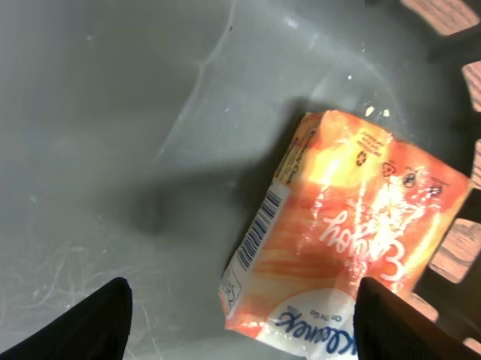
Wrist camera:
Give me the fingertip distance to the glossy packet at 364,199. 4.7cm in a straight line.
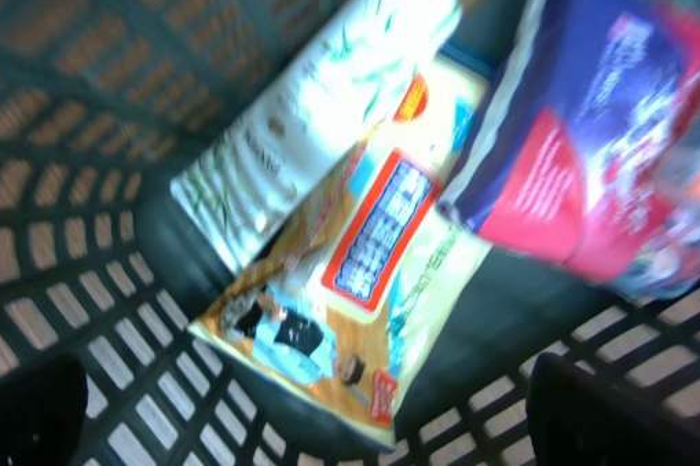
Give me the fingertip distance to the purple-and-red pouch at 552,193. 17.1cm in a straight line.
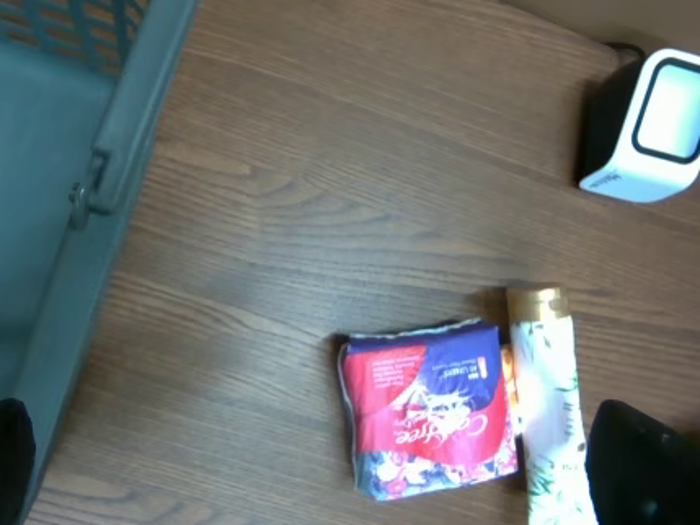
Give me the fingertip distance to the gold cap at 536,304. 39.7cm in a straight line.
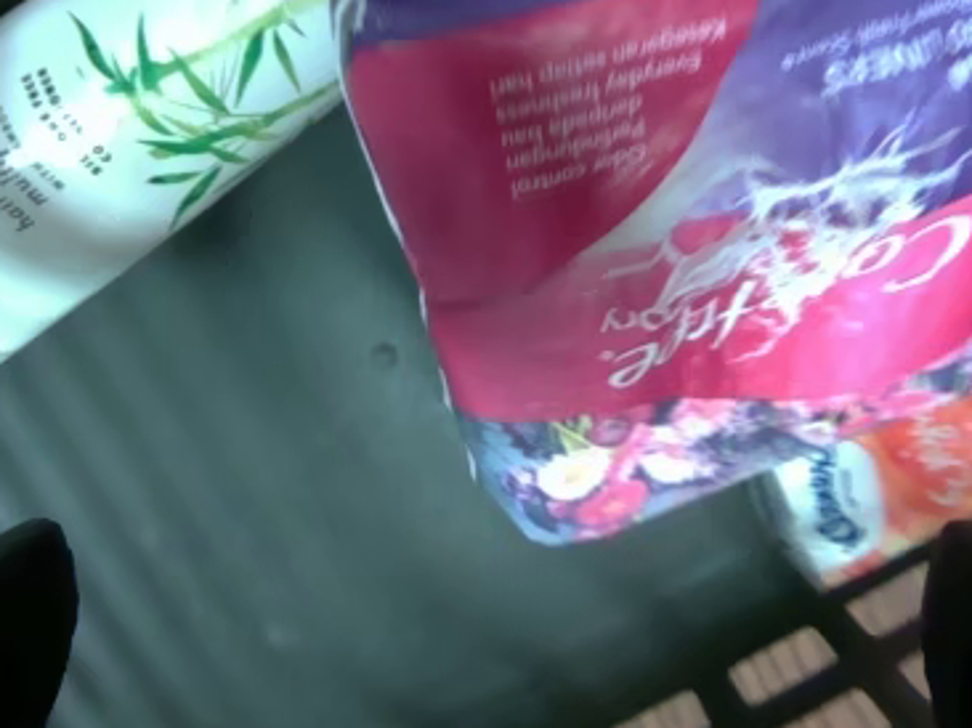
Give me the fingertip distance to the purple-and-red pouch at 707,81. 9.1cm in a straight line.
